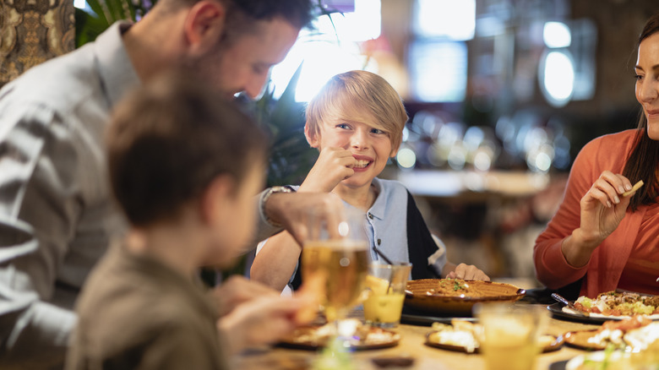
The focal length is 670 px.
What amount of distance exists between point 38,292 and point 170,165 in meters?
0.43

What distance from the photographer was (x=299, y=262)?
6.41ft

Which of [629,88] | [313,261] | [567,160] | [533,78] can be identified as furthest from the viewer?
[533,78]

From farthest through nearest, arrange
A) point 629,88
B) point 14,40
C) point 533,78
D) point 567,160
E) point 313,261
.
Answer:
point 533,78, point 629,88, point 567,160, point 14,40, point 313,261

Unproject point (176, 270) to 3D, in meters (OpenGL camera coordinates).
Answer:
(-0.19, -0.10, -0.81)

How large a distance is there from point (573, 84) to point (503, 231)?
632 centimetres

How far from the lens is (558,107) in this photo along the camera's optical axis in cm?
1226

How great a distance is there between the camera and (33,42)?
6.32ft

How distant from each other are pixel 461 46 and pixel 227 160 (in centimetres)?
1397

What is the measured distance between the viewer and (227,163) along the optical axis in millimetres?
815

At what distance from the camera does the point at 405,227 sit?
6.86 feet

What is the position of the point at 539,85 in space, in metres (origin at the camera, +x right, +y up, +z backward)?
(3.92, 1.85, -12.51)

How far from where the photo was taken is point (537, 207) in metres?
6.20

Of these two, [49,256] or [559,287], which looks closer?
[49,256]

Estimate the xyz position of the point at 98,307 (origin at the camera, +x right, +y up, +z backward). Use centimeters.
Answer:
(-27, -14, -78)

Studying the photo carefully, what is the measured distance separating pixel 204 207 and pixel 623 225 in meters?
1.55

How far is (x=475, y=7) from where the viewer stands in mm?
13875

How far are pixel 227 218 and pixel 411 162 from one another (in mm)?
8953

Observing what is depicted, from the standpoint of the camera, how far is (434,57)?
14438 mm

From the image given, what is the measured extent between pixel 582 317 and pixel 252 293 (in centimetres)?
76

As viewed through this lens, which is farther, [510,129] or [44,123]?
[510,129]

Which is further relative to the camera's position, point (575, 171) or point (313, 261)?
point (575, 171)

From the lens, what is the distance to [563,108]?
12.2 metres
